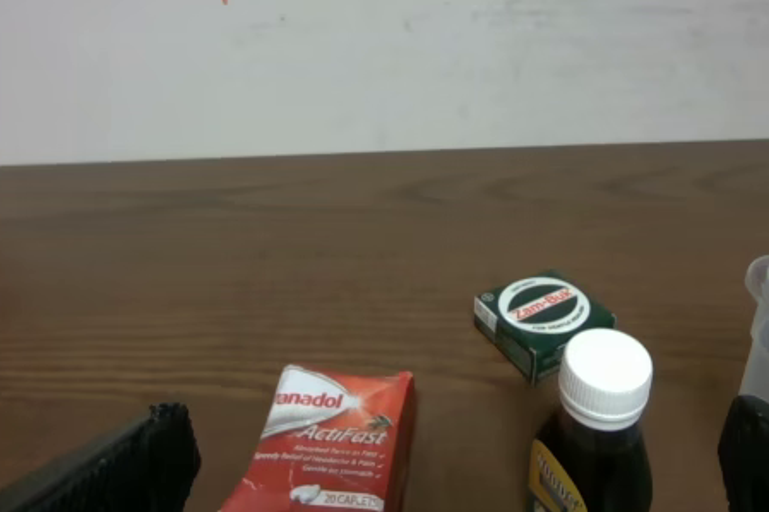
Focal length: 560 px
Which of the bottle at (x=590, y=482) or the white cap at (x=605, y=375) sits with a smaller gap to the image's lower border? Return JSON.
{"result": "the bottle"}

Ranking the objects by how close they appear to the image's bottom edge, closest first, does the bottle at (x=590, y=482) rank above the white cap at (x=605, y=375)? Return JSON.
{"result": "yes"}

